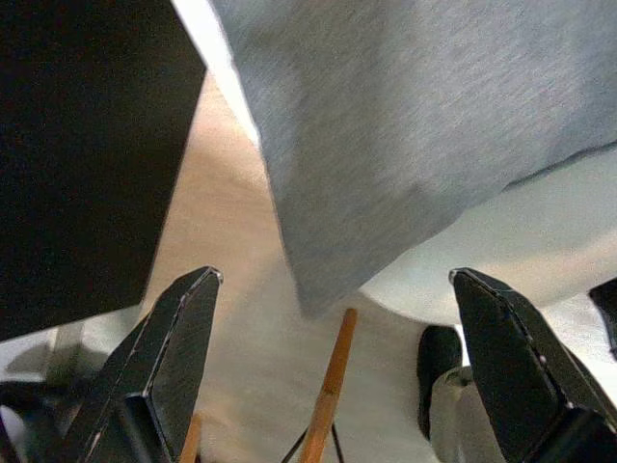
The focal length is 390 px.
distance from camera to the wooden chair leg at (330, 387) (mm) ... 512
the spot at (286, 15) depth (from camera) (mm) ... 162
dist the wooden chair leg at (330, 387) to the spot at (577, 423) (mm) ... 479
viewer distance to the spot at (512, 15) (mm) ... 145
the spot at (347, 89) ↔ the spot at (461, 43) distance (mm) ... 47
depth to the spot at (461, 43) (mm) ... 151
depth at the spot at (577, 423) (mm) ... 66
